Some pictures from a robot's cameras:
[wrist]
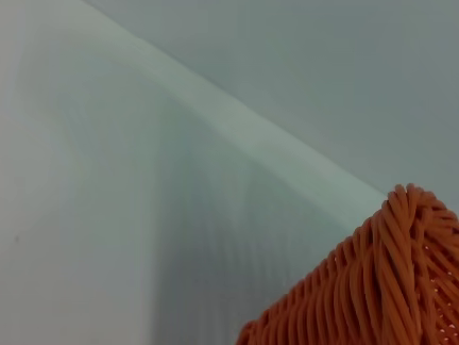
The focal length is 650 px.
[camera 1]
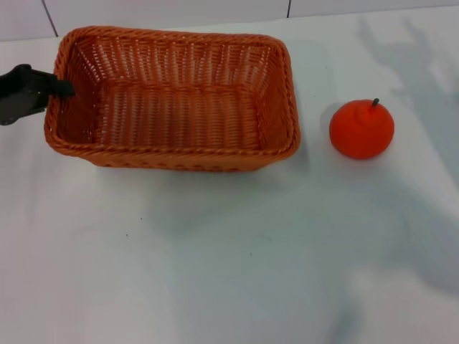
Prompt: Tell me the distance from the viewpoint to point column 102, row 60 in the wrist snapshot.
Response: 13.6 inches

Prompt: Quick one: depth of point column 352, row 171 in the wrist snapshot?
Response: 20.7 inches

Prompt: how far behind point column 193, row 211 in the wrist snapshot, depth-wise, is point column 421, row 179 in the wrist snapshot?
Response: 7.3 inches

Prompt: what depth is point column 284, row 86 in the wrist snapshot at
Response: 16.8 inches

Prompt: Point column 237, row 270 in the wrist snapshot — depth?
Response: 14.2 inches

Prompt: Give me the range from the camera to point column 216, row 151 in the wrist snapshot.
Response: 15.5 inches

